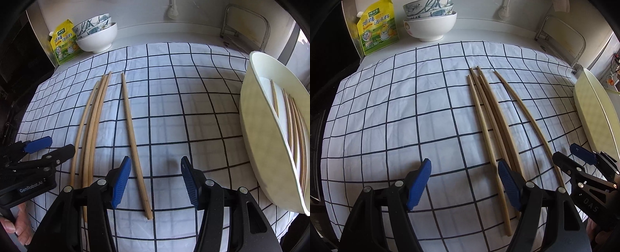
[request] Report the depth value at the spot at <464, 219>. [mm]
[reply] 103 millimeters.
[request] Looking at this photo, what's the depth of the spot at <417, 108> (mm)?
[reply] 152 millimeters.
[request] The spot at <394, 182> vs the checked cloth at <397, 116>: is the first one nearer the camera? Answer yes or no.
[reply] Yes.
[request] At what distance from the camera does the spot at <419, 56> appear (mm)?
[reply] 187 millimeters.
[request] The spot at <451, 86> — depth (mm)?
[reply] 171 millimeters.
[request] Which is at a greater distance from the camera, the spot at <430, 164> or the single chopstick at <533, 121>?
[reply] The single chopstick at <533, 121>.
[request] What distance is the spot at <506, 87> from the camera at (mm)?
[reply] 182 millimeters.
